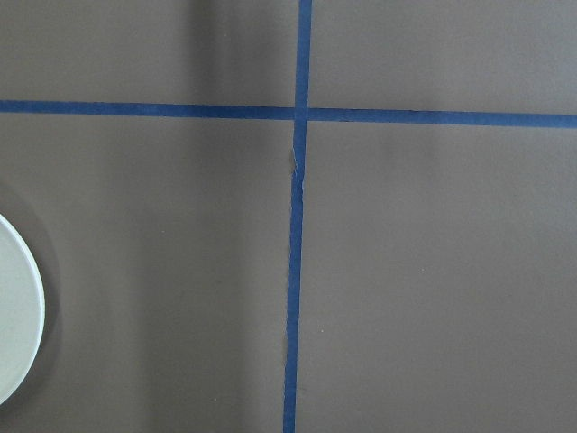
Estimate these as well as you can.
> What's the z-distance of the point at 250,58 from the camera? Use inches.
12.9
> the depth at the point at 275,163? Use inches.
13.2
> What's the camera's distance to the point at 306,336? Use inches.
13.6
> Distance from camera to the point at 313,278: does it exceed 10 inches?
yes
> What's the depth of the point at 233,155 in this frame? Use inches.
13.2
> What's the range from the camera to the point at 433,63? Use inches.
12.7
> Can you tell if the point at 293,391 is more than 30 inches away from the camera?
no
